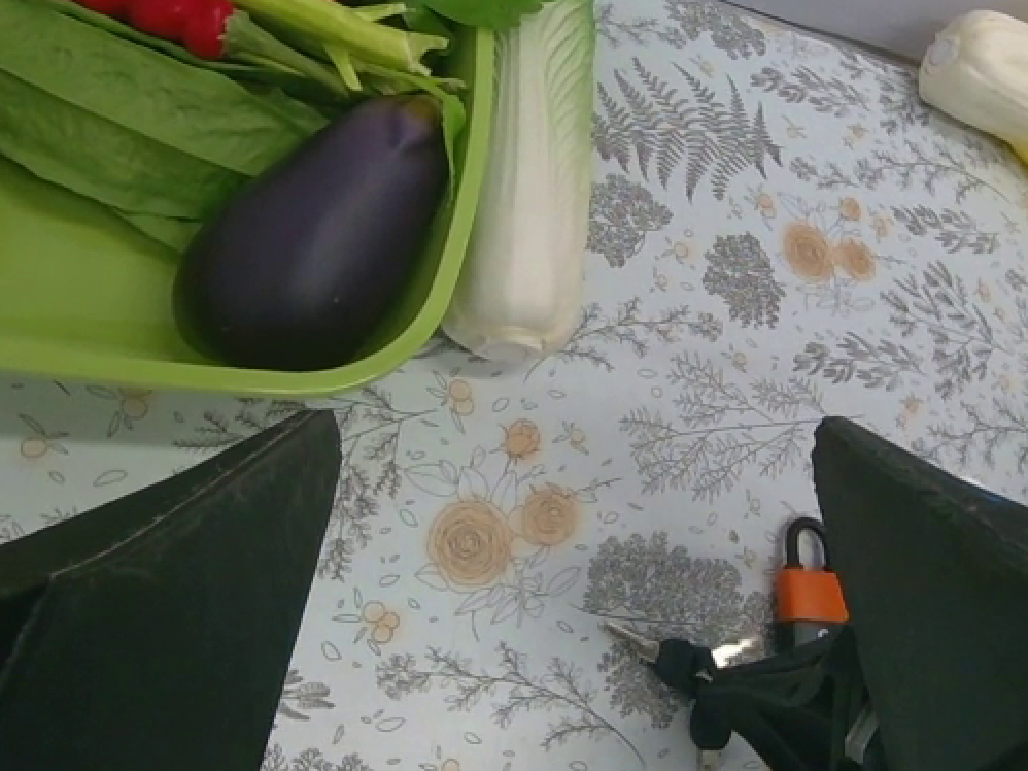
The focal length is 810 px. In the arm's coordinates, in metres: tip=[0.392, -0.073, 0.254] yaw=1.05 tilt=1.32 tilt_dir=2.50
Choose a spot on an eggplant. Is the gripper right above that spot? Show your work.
Eggplant: pixel (289, 281)
Going straight down, the gripper lands at: (339, 574)
Error right in the image ≈ -0.044 m
Error up in the image ≈ 0.096 m
Image right, in the arm's axes = (cos(yaw), sin(yaw)) = (cos(1.05), sin(1.05)) = (0.498, 0.867)
Image up, in the arm's axes = (-sin(yaw), cos(yaw)) = (-0.867, 0.498)
Move = error right × image right + error up × image up = -0.044 × (0.498, 0.867) + 0.096 × (-0.867, 0.498) = (-0.105, 0.010) m
New position = tip + move = (0.392, -0.073) + (-0.105, 0.010) = (0.287, -0.063) m
Length of the move = √((-0.105)² + 0.010²) = 0.105 m
Lined up (within 0.02 m)? 0.105 ≥ 0.02, so no
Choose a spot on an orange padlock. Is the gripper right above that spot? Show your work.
Orange padlock: pixel (810, 600)
Going straight down, the gripper lands at: (339, 574)
Error right in the image ≈ 0.231 m
Error up in the image ≈ -0.002 m
Image right, in the arm's axes = (cos(yaw), sin(yaw)) = (cos(1.05), sin(1.05)) = (0.498, 0.867)
Image up, in the arm's axes = (-sin(yaw), cos(yaw)) = (-0.867, 0.498)
Move = error right × image right + error up × image up = 0.231 × (0.498, 0.867) + (-0.002) × (-0.867, 0.498) = (0.117, 0.199) m
New position = tip + move = (0.392, -0.073) + (0.117, 0.199) = (0.509, 0.126) m
Length of the move = √(0.117² + 0.199²) = 0.231 m
Lined up (within 0.02 m)? 0.231 ≥ 0.02, so no
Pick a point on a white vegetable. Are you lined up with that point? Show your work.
White vegetable: pixel (518, 302)
Going straight down, the gripper lands at: (339, 574)
Error right in the image ≈ 0.048 m
Error up in the image ≈ 0.107 m
Image right, in the arm's axes = (cos(yaw), sin(yaw)) = (cos(1.05), sin(1.05)) = (0.498, 0.867)
Image up, in the arm's axes = (-sin(yaw), cos(yaw)) = (-0.867, 0.498)
Move = error right × image right + error up × image up = 0.048 × (0.498, 0.867) + 0.107 × (-0.867, 0.498) = (-0.069, 0.095) m
New position = tip + move = (0.392, -0.073) + (-0.069, 0.095) = (0.323, 0.022) m
Length of the move = √((-0.069)² + 0.095²) = 0.117 m
Lined up (within 0.02 m)? 0.117 ≥ 0.02, so no
